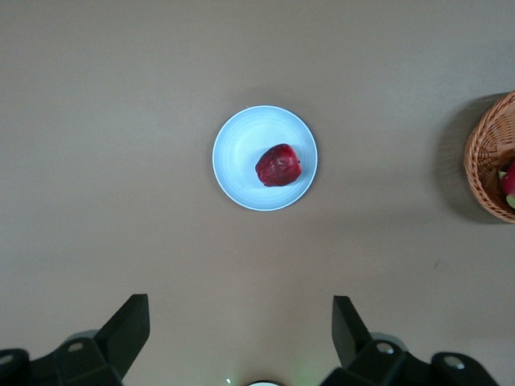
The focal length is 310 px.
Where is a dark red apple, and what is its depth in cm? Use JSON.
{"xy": [278, 168], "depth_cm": 55.9}
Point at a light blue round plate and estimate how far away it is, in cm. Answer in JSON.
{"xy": [258, 128], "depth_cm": 60.1}
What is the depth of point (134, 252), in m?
0.660
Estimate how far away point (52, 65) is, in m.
0.601
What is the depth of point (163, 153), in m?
0.621
